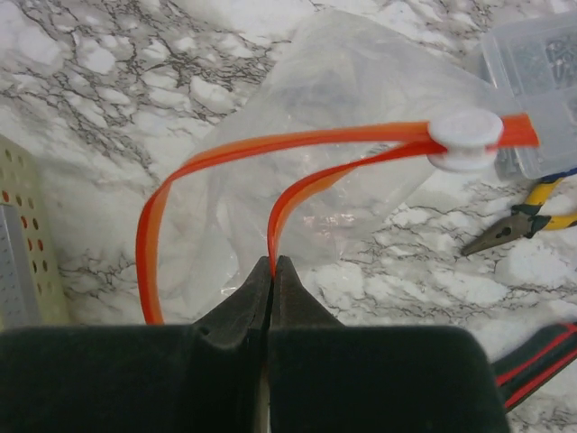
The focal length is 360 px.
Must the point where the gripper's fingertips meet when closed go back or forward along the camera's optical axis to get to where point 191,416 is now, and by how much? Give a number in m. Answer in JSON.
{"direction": "back", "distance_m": 0.113}

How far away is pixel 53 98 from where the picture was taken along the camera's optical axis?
270 millimetres

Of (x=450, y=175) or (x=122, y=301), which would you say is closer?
(x=122, y=301)

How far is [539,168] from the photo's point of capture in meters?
0.300

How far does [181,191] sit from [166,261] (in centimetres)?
5.6

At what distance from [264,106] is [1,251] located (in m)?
0.206

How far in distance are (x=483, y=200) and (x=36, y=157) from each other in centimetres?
37.9

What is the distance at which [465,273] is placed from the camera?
0.318 metres

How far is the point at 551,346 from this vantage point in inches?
12.14

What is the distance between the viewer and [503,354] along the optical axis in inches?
12.51

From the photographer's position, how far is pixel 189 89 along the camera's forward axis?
0.949 feet

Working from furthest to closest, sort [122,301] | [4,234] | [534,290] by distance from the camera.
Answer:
[534,290] > [122,301] > [4,234]

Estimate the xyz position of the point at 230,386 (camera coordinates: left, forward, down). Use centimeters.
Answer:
(0.9, 5.1, 2.5)

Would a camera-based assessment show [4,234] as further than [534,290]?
No

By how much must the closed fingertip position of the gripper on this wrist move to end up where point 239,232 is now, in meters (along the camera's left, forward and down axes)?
(0.035, 0.136, -0.009)

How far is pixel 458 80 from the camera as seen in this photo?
1.065 ft

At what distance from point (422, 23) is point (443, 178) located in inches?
5.89

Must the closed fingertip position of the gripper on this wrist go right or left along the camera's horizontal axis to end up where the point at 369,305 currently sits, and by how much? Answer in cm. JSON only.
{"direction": "right", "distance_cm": 7.2}

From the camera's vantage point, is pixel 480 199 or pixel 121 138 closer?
pixel 121 138

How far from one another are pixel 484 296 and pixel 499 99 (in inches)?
6.86

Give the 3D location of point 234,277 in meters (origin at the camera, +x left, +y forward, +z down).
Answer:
(0.045, 0.282, 0.047)

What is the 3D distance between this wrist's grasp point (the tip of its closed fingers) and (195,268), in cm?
14.7

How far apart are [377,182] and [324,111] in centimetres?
7.7

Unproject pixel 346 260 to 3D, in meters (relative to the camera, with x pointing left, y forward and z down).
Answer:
(-0.047, 0.300, 0.035)

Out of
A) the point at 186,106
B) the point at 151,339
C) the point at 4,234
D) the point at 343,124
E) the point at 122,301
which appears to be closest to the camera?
the point at 151,339

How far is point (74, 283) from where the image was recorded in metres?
0.261

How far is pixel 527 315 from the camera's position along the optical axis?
12.83 inches
